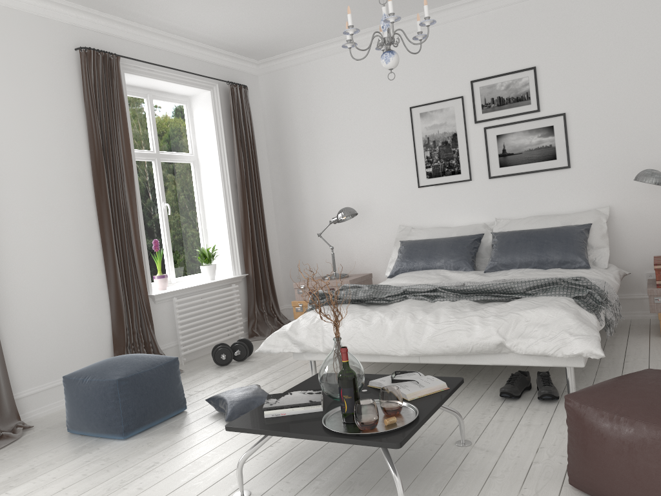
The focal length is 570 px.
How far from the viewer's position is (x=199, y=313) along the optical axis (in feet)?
18.0

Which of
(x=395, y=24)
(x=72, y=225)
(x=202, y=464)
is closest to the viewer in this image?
(x=202, y=464)

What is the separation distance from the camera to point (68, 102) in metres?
4.42

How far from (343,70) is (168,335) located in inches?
128

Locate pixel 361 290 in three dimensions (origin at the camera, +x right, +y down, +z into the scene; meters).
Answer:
(0.22, 0.31, 4.15)

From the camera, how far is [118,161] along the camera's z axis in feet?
15.4

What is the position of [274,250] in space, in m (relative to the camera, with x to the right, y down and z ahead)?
(-0.65, 0.03, 6.63)

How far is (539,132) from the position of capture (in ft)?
16.9

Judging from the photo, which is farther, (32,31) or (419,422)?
(32,31)

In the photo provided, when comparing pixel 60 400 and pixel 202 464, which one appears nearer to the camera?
pixel 202 464

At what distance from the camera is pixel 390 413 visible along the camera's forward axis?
7.61 feet

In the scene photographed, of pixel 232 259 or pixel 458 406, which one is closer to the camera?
pixel 458 406

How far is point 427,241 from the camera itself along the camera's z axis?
5296mm

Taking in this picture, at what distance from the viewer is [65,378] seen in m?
3.53

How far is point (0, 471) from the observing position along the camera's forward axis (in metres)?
3.07

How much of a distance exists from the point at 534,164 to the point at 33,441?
4.50m

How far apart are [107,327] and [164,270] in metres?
1.14

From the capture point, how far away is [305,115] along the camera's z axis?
6354mm

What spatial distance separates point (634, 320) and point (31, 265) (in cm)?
481

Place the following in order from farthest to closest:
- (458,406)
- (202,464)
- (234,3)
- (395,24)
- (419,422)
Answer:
1. (395,24)
2. (234,3)
3. (458,406)
4. (202,464)
5. (419,422)

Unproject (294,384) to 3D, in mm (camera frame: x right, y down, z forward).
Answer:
(-257, 978, 4100)

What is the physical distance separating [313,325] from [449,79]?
3013 millimetres

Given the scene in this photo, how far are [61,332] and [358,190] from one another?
322 centimetres
